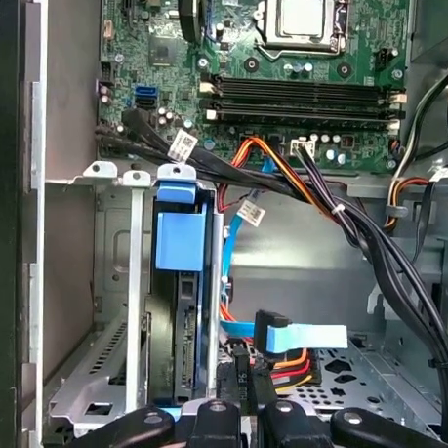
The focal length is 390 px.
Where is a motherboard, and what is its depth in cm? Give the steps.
Location: (293, 62)
Edge pixels: (100, 65), (405, 77)
Size in pixels = √((405 − 100)² + (77 − 65)²) = 305 px
Physical size ≈ 24.2 cm
Distance = focal length × physical size / size in pixels = 390 × 24.2 / 305 = 30.9 cm
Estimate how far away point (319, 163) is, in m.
0.316
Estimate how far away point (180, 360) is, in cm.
18.5
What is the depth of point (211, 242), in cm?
18.8
